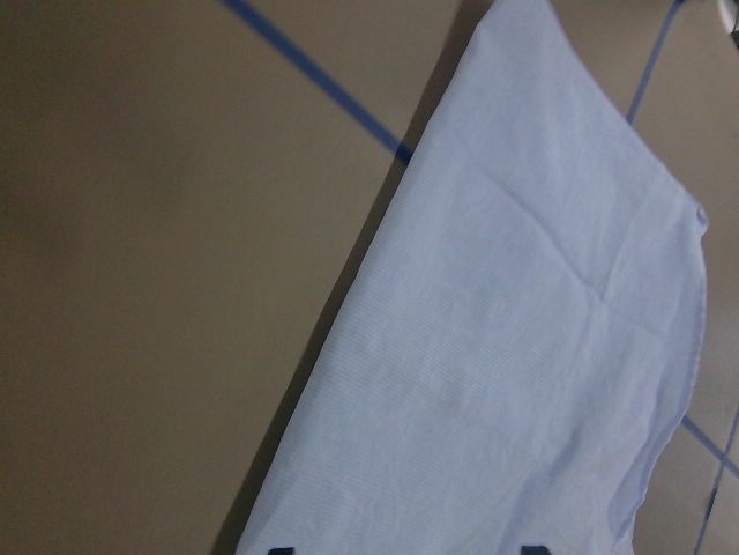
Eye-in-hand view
Which one is farther, camera-wise: the spot at <330, 120> or the spot at <412, 407>?
spot at <412, 407>

Please tell me the depth of the spot at <661, 417> as seen from the camera. Give it in m.
0.457

Between the spot at <412, 407> and the spot at <266, 208>, how far is it? Give it in m.
0.140

In three-dimensional space, how far apart are the spot at <408, 200> and the spot at <710, 471>? Give it in m.
0.474

Tell me whether the spot at <408, 200> is closer to the camera than the spot at <266, 208>. Yes or no?
no

